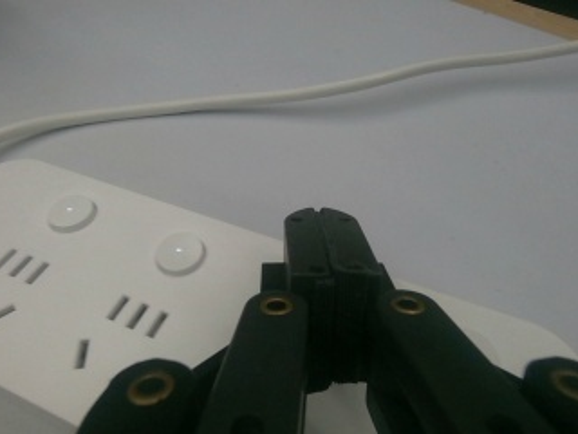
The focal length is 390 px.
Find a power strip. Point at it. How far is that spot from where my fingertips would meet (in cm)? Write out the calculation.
Where the fingertips would meet: pixel (305, 239), depth ≈ 11.2 cm
Power strip: pixel (65, 279), depth ≈ 11.6 cm
Forward = object depth - fingertip depth = 11.6 - 11.2 = 0.4 cm
Right of the fingertips ≈ -7.1 cm
Down from the fingertips ≈ 1.2 cm
Total distance = √(forward² + right² + down²) = √(0.4² + (-7.1)² + 1.2²) = 7.2 cm
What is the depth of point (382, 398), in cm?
7.0
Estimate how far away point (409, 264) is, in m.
0.157
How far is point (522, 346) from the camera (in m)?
0.102
